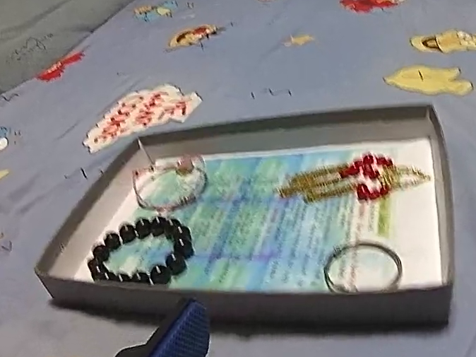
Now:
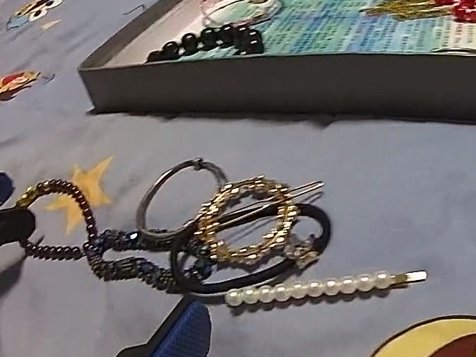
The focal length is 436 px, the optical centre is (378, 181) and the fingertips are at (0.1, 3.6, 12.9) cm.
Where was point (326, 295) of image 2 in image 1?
out of view
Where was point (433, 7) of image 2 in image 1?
[339, 182]
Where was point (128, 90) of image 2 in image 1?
[81, 296]
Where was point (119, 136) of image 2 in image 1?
[82, 337]
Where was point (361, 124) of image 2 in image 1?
[277, 338]
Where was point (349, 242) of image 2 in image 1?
out of view
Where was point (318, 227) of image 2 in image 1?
out of view
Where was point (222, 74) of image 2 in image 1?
[157, 297]
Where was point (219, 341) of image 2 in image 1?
out of view
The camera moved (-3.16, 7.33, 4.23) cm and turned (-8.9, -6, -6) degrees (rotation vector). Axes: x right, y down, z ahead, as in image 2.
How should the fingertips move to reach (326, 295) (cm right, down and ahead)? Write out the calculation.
Match in image 1: out of view, so can't triangulate
Estimated depth ≈ 14.4 cm
Right of the camera = (x − centre x) × depth / focal length = (326 − 378) × 14.4 / 436 = -1.7 cm
Down from the camera = (y − centre y) × depth / focal length = (295 − 181) × 14.4 / 436 = 3.8 cm
Offset = (right, down, depth) − fingertips = (-1.7, 3.8, 14.4) − (0.1, 3.6, 12.9) = (-1.8, 0.2, 1.5) cm
Between the fingers? maybe
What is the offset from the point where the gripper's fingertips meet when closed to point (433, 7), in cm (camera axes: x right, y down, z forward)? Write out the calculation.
Match in image 1: (339, 182)
Lens distortion: too large to triangulate
Estimated depth ≈ 29.9 cm
Right of the camera ≈ 4.0 cm
Down from the camera ≈ -12.7 cm
Offset = (right, down, depth) − fingertips = (4.0, -12.7, 29.9) − (0.1, 3.6, 12.9) = (3.9, -16.3, 17.0) cm
Between the fingers? no
